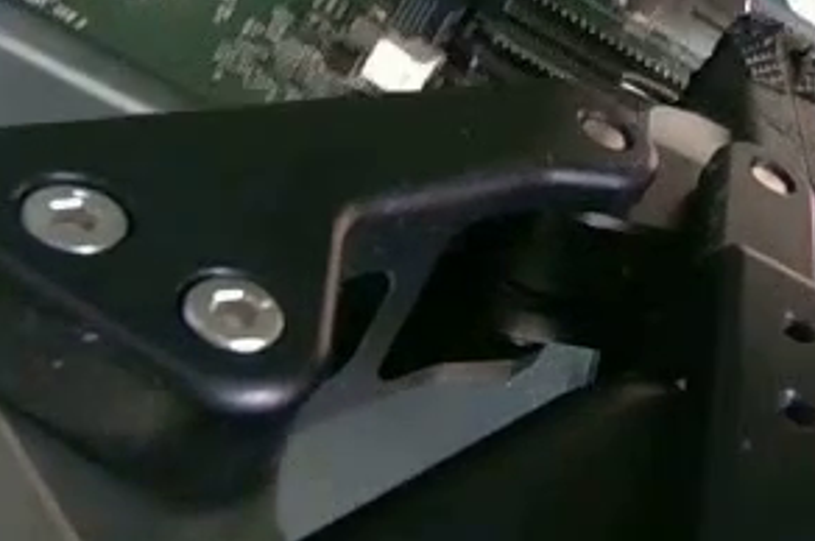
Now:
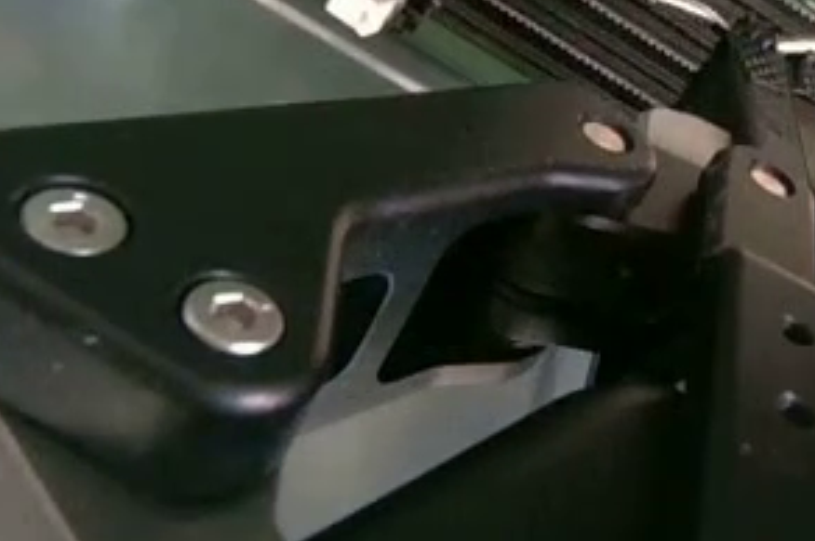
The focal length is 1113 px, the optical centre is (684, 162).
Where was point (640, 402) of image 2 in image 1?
on the gripper
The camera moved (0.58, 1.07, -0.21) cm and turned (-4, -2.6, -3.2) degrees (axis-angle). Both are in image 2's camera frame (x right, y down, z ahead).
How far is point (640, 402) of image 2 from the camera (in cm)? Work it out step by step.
In image 1: it moves with the camera, so can't triangulate
Depth ≈ 8.5 cm
